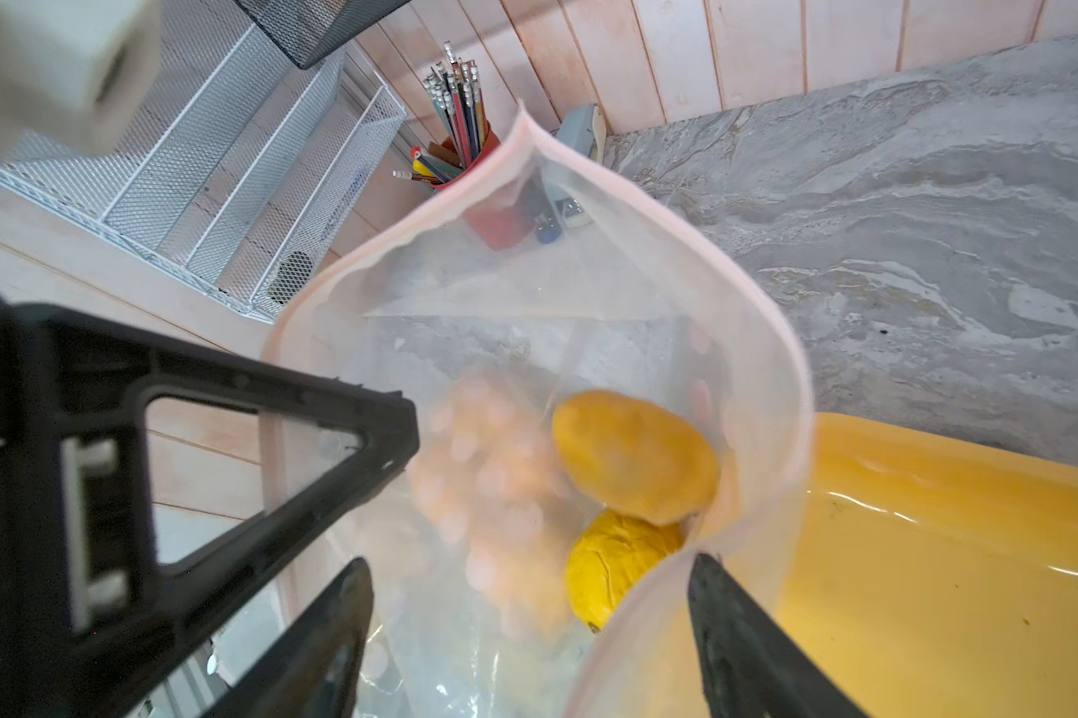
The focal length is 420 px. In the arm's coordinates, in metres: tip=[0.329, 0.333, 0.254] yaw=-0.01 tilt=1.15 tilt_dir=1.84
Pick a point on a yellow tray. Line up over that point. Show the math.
Yellow tray: at (971, 596)
Spot straight below the gripper: (738, 629)
Gap right in the picture: about 0.114 m
Gap up in the picture: about 0.012 m
Picture right, in the arm's axes = (cos(yaw), sin(yaw)) = (cos(-0.01), sin(-0.01)) = (1.000, -0.010)
Picture up, in the arm's axes = (-sin(yaw), cos(yaw)) = (0.010, 1.000)
Move = gap right * picture right + gap up * picture up = 0.114 * (1.000, -0.010) + 0.012 * (0.010, 1.000) = (0.114, 0.011) m
Goal = tip + move = (0.329, 0.333) + (0.114, 0.011) = (0.443, 0.344) m
Distance to move = sqrt(0.114^2 + 0.011^2) = 0.115 m
Already lined up (within 0.02 m)? 0.115 >= 0.02, so no
